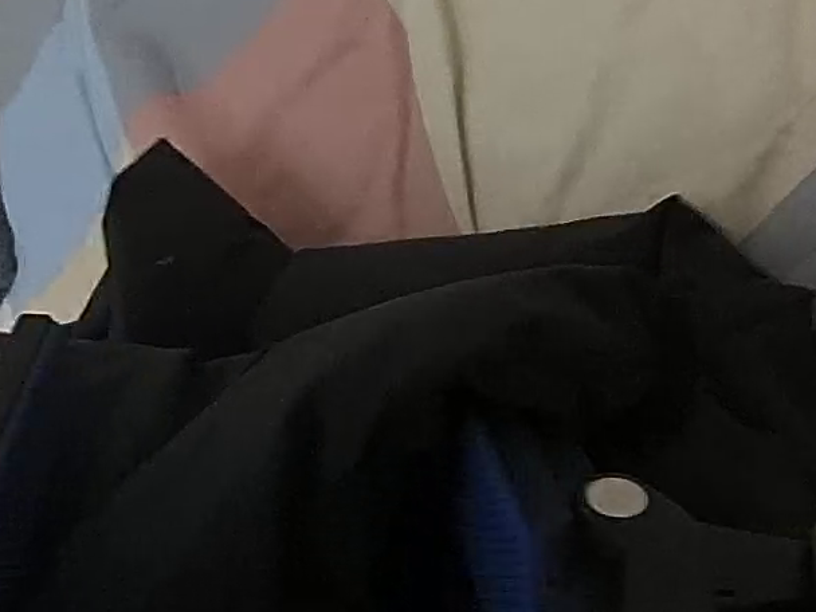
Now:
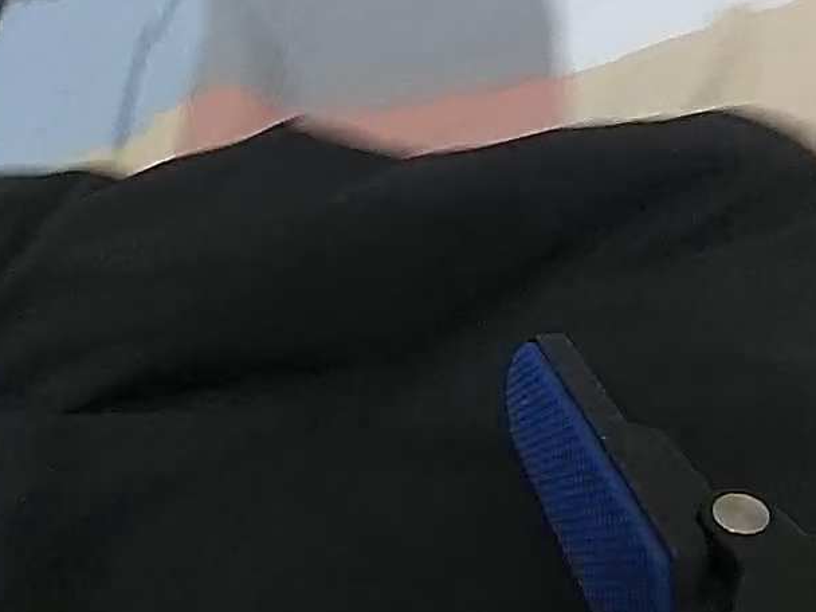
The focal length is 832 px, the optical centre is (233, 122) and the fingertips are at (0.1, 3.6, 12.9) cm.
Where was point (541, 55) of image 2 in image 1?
out of view
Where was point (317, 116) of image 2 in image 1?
[208, 82]
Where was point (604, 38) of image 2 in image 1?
out of view
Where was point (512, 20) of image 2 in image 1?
out of view
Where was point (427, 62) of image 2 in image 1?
out of view
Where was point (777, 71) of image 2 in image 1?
out of view
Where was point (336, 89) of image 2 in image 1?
[211, 52]
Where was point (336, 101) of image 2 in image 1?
[215, 61]
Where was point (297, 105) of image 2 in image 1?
[193, 86]
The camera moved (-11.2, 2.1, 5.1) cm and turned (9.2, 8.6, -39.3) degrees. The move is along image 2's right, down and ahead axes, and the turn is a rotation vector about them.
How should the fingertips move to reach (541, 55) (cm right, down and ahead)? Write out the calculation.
Same point in image 1: out of view, so can't triangulate
Depth by eye ≈ 32.9 cm
Right of the camera ≈ 12.8 cm
Down from the camera ≈ -2.8 cm
From the fingertips = (right, down, depth) - fingertips = (12.8, -2.8, 32.9) - (0.1, 3.6, 12.9) = (12.7, -6.4, 20.0) cm
Between the fingers? no
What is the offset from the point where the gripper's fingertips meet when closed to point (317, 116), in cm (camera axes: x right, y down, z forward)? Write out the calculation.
Same point in image 1: (208, 82)
Lens distortion: small
Corrected for the turn = (208, 82) rotated by (-9.2, -8.6, 39.3) degrees = (78, 157)
Disparity in x = 78 - 317 = -239 px
Pixels from centre = 78 - 233 = -155 px
Depth = (focal length × move right - pixels from centre × move ahead) / disparity = (832 × (-11.2) - (-155) × 5.1) / (-239) = (-9318.4 - (-790.5)) / (-239) = -8527.9 / (-239) = 35.7 cm
Right of the camera = (x - centre x) × depth / focal length = (317 - 233) × 35.7 / 832 = 3.6 cm
Down from the camera = (y - centre y) × depth / focal length = (116 - 122) × 35.7 / 832 = -0.3 cm
From the fingertips = (right, down, depth) - fingertips = (3.6, -0.3, 35.7) - (0.1, 3.6, 12.9) = (3.5, -3.9, 22.8) cm
Between the fingers? no
